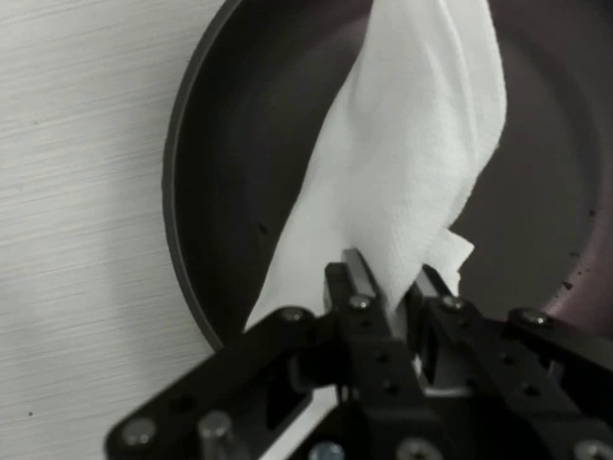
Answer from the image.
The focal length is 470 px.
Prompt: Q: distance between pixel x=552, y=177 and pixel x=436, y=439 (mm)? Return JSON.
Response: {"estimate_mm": 284}

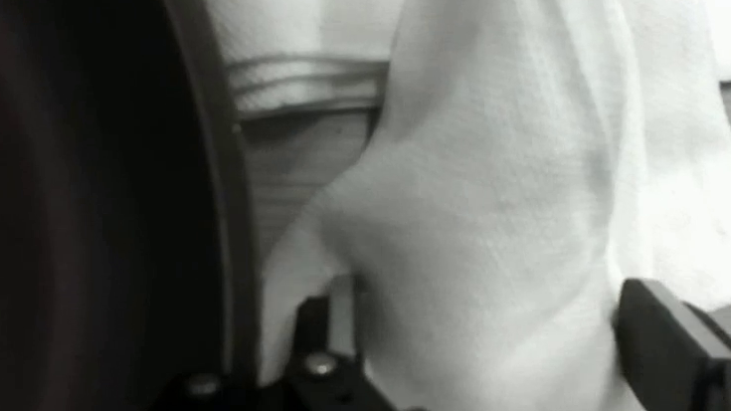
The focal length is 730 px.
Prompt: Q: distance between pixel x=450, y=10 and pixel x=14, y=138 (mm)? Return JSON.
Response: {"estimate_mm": 103}

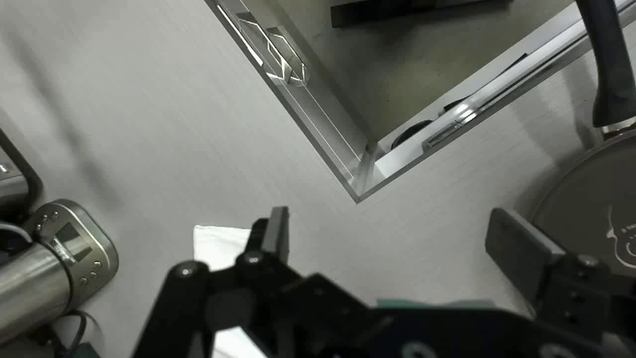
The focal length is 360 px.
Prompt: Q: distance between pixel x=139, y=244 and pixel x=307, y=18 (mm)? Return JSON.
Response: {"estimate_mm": 1058}

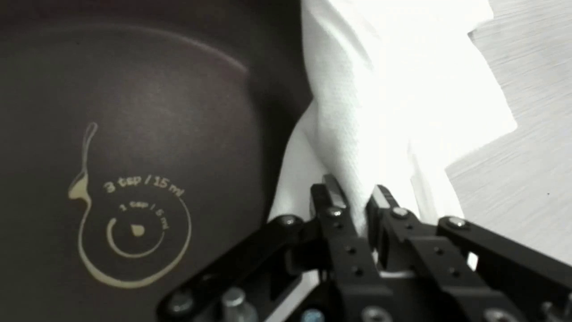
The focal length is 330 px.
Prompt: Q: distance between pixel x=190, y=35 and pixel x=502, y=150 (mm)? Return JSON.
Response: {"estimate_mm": 289}

